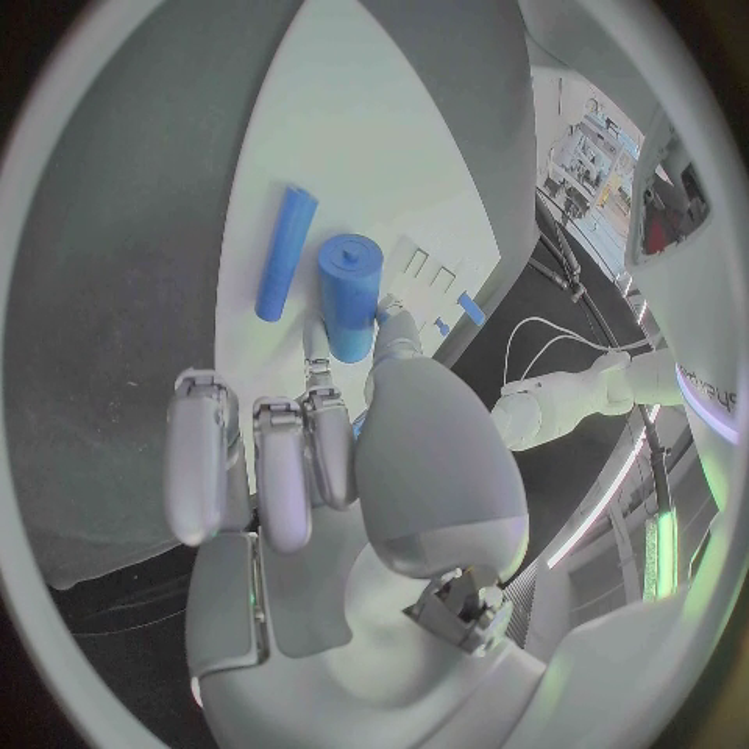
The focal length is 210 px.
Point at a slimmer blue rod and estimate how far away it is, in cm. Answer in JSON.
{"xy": [286, 248], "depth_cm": 7.7}
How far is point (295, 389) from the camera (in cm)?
17.4
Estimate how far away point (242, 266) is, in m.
0.082
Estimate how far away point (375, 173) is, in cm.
9.1
